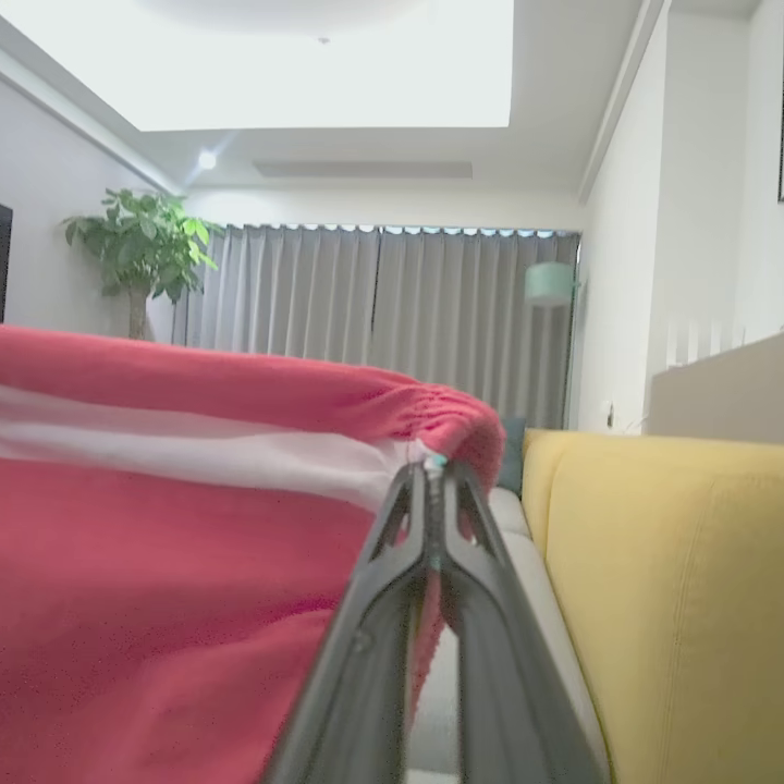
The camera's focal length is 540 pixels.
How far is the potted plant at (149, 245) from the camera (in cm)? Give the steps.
Physical size ≈ 66.4 cm
Edges: (102, 280), (190, 216)
Size in pixels = √((190 - 102)² + (280 - 216)²) = 109 px
Depth = focal length · physical size / size in pixels = 540 · 66.4 / 109 = 329.0 cm
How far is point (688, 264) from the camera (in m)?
1.82
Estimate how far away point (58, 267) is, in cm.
296.8
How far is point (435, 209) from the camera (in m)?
3.91
